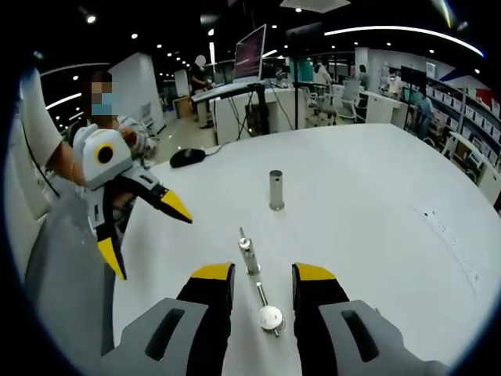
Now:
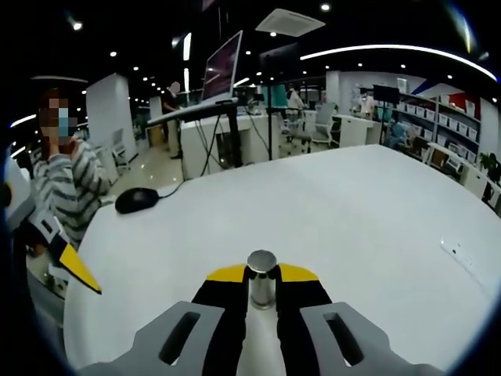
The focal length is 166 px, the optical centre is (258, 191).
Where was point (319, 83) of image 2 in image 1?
[349, 58]
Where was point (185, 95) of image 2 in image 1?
[212, 67]
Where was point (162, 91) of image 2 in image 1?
[187, 64]
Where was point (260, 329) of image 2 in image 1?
[269, 223]
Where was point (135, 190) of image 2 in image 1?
[185, 150]
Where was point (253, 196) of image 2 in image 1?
[274, 155]
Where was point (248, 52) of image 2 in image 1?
[274, 26]
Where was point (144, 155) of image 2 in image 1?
[172, 126]
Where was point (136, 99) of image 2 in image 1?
[161, 74]
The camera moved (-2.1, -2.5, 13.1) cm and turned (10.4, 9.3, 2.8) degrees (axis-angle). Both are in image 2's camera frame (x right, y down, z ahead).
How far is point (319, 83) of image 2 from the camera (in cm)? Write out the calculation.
Same point in image 1: (349, 58)
Lens distortion: too large to triangulate
Estimated depth: about 508.0 cm
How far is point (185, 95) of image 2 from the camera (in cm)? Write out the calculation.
Same point in image 1: (212, 67)
Lens distortion: too large to triangulate
Estimated depth: about 427.6 cm
